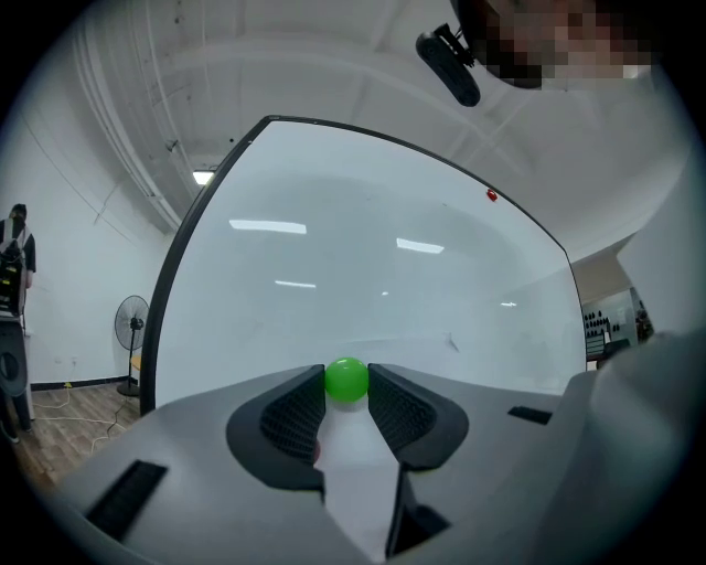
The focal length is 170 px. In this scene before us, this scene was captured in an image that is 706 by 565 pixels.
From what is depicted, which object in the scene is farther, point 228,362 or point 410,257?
point 410,257

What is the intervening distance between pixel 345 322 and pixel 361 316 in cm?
1.6

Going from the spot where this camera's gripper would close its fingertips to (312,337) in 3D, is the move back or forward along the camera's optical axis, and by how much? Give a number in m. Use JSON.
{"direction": "forward", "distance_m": 0.025}

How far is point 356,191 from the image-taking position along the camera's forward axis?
200 millimetres

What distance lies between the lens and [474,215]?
0.258 m

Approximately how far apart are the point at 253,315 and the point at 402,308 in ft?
0.454

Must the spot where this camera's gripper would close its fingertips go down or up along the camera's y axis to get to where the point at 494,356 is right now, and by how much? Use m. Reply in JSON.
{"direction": "down", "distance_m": 0.047}

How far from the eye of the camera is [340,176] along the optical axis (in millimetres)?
203

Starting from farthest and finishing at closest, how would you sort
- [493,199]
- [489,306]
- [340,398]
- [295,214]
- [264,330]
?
[493,199] > [489,306] > [295,214] > [264,330] > [340,398]

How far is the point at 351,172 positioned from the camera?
0.690 ft

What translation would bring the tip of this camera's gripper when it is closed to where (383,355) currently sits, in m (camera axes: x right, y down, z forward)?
(0.020, 0.013, 0.033)

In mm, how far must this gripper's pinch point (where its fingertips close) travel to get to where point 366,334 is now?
36

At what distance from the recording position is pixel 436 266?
191 millimetres

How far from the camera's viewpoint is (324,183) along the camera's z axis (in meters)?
0.192

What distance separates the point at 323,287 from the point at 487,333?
0.216m

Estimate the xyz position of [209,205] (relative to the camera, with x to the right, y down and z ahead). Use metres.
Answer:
(-0.164, -0.088, 0.145)

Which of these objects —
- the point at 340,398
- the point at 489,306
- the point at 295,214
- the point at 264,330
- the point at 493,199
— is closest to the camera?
the point at 340,398

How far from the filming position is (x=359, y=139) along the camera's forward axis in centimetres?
25.0

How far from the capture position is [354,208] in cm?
18.9

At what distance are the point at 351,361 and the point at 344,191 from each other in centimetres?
19.1

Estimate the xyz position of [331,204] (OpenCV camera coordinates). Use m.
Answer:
(-0.025, -0.091, 0.183)

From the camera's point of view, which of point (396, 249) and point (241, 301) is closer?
point (241, 301)

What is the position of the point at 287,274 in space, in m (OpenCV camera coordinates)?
(-0.060, -0.008, 0.146)

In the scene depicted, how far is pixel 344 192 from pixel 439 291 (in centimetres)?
16.7

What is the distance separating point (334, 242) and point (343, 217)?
3.5 cm

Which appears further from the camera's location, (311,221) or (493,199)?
(493,199)

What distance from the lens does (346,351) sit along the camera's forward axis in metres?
0.137
